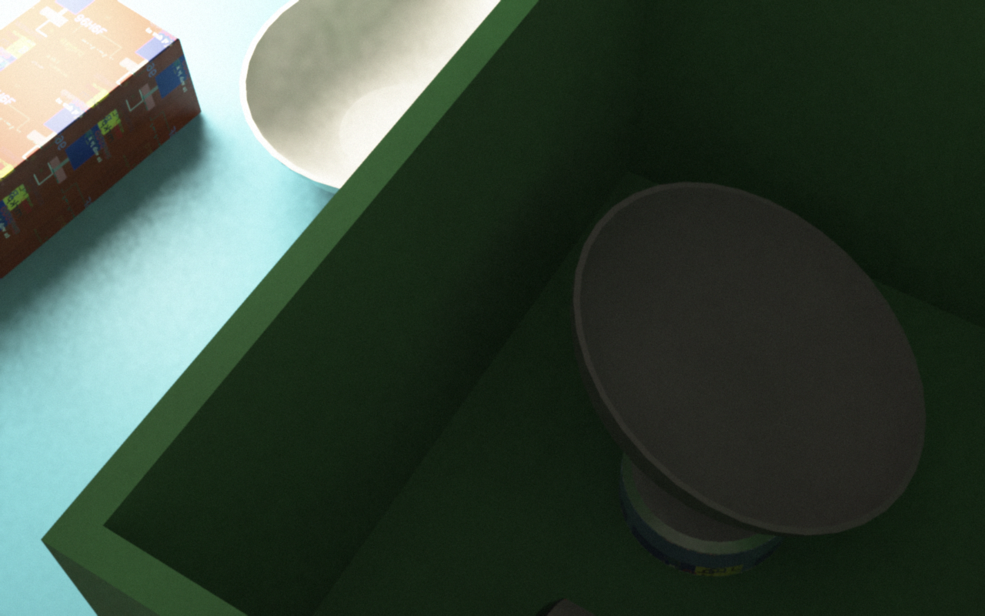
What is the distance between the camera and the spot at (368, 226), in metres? 0.483 m
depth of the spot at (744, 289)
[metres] 0.650 m
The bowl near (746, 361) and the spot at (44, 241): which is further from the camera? the spot at (44, 241)
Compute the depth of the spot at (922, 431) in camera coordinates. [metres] 0.597 m
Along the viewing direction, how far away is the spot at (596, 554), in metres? 0.630 m
